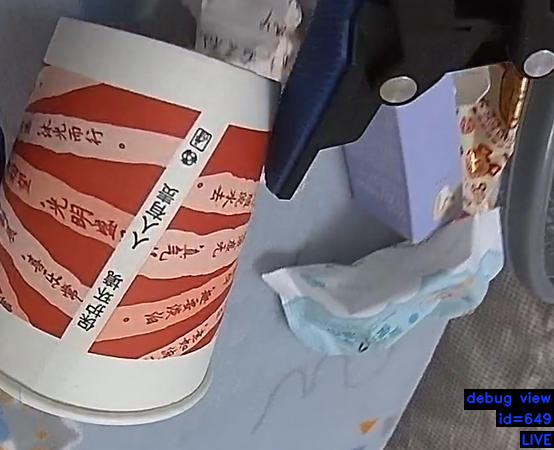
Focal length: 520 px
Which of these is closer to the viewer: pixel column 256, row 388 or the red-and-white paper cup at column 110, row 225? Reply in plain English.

Looking at pixel column 256, row 388 and the red-and-white paper cup at column 110, row 225, what sits nearer the lens is the red-and-white paper cup at column 110, row 225.

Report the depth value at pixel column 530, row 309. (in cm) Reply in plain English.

Pixel column 530, row 309 is at a depth of 54.7 cm.

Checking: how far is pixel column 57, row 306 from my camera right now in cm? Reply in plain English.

The camera's distance to pixel column 57, row 306 comes out to 9.3 cm.

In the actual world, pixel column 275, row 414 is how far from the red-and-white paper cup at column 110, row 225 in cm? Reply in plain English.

A straight line from pixel column 275, row 414 to the red-and-white paper cup at column 110, row 225 would be 22.3 cm long.

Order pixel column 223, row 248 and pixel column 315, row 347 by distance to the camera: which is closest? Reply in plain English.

Of pixel column 223, row 248 and pixel column 315, row 347, the camera is closer to pixel column 223, row 248.

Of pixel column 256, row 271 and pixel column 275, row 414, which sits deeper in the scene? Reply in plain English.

As for pixel column 256, row 271 and pixel column 275, row 414, the farther away is pixel column 275, row 414.

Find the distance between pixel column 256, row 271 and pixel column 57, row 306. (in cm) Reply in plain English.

Straight-line distance, pixel column 256, row 271 to pixel column 57, row 306: 14.1 cm.

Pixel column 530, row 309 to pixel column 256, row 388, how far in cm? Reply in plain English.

The segment joining pixel column 530, row 309 and pixel column 256, row 388 has a length of 42.1 cm.

